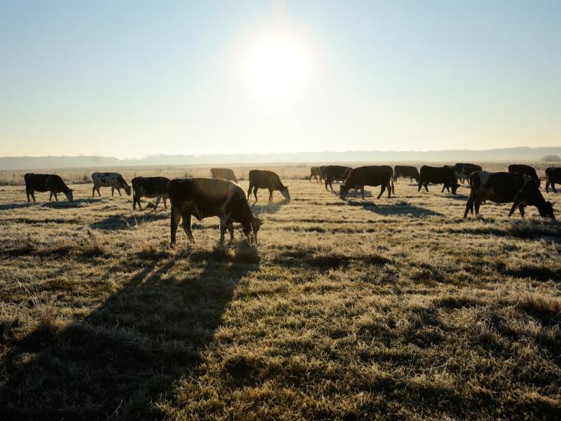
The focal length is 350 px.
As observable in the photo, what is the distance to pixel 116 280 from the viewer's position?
731 centimetres

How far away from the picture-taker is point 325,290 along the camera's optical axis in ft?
22.1

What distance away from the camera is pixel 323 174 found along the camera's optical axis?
38193 millimetres

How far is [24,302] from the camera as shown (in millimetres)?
5841

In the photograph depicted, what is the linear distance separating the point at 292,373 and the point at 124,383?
1.86m

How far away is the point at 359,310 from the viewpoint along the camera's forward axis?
5.63 metres

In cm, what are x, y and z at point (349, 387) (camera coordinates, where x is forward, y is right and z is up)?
(367, 74, -189)

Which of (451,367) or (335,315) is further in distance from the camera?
(335,315)

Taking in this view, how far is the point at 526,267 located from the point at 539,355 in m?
4.51

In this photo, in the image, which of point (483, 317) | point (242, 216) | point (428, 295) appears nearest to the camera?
point (483, 317)

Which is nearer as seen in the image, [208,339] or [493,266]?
[208,339]

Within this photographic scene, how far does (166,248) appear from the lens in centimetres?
974

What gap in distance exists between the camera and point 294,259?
8.90 metres

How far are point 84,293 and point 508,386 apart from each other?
6.78 m

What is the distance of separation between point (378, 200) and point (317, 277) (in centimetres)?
1590

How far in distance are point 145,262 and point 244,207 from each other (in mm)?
3198

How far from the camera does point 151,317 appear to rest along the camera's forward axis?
5.41 m

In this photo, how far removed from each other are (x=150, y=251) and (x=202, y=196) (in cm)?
209

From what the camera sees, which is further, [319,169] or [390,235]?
[319,169]

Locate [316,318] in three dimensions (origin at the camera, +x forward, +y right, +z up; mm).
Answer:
(5377, 557, -1692)

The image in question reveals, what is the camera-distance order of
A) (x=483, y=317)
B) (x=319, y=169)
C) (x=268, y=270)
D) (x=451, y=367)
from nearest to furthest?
(x=451, y=367)
(x=483, y=317)
(x=268, y=270)
(x=319, y=169)

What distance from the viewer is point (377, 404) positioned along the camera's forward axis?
340 cm

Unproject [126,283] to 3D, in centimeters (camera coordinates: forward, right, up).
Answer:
(714, -320, -152)
